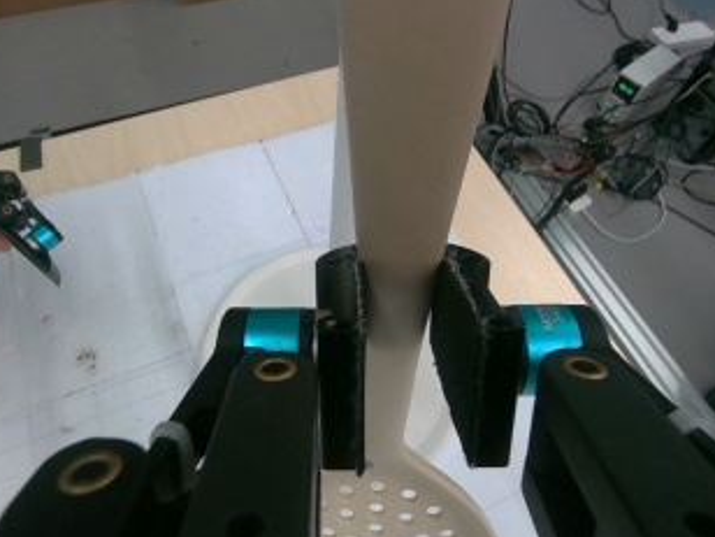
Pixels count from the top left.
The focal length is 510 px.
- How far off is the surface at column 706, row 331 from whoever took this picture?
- That's 119.1cm.
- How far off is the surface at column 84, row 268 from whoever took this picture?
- That's 43.5cm.
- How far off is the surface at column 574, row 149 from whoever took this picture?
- That's 142.2cm.
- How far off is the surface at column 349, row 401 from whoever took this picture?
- That's 7.8cm.
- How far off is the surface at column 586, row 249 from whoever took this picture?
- That's 127.1cm.
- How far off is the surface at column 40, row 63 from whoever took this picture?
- That's 142.9cm.
